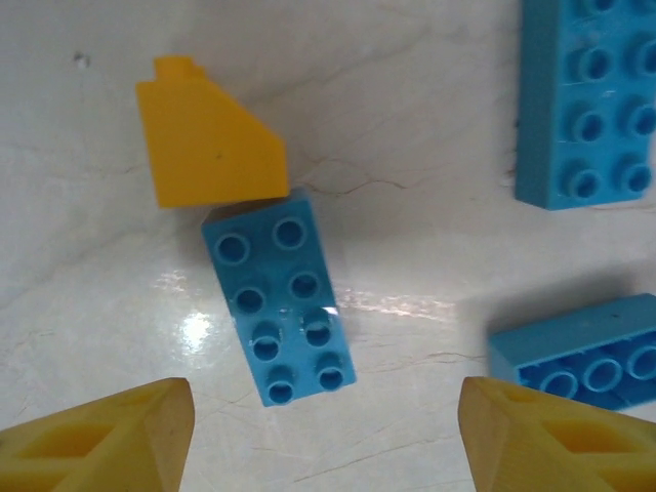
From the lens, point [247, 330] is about 118 mm away.
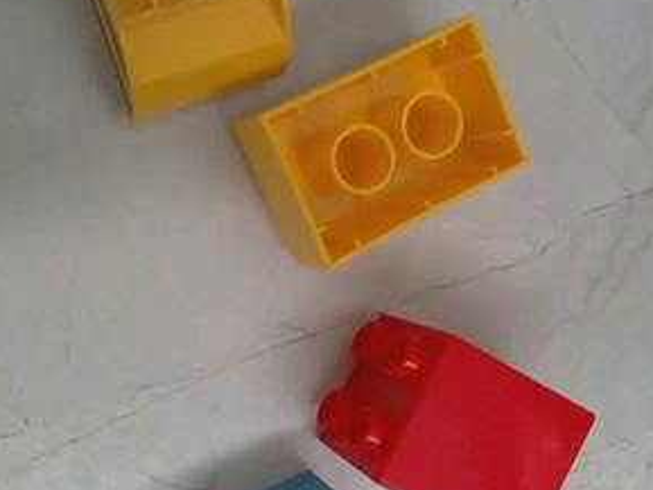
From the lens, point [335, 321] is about 193 mm away.
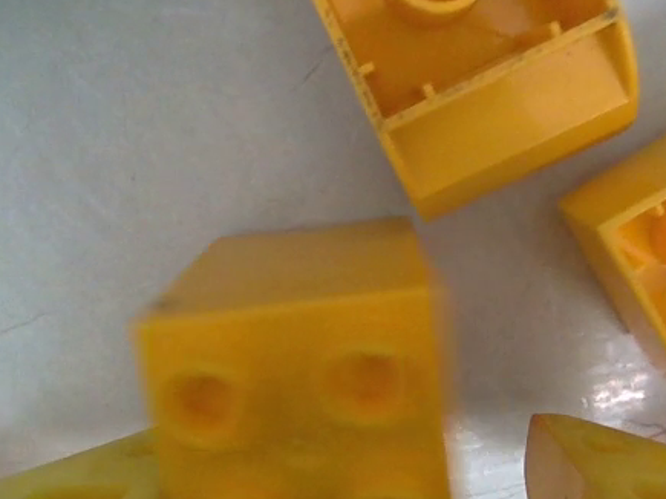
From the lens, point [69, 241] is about 103 mm away.
